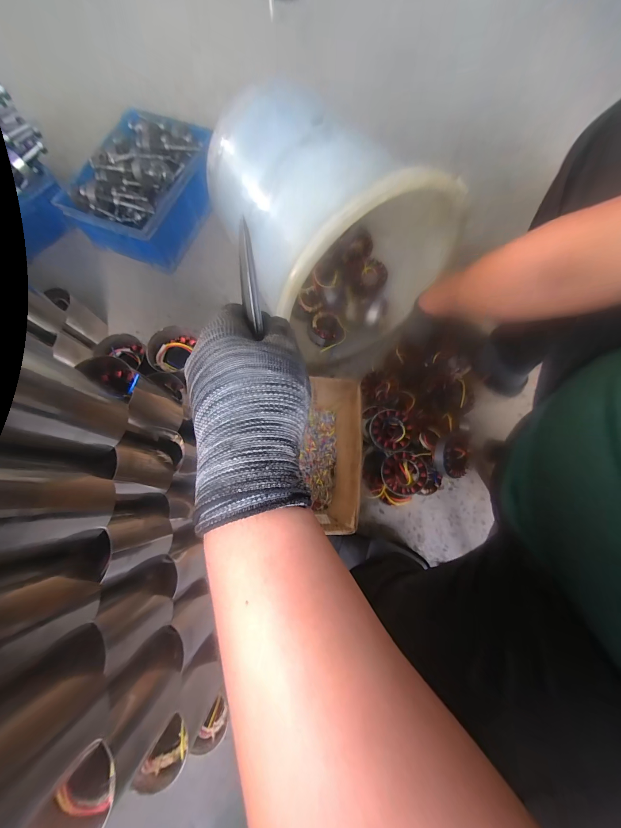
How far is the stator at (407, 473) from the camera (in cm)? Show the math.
Endpoints: (380, 474), (428, 474)
Physical span ≈ 9.9 cm
Span in the image = 428 − 380 = 48 px
Focal length ≈ 280 px
Distance = focal length × physical span / span in the image = 280 × 9.9 / 48 = 57.8 cm
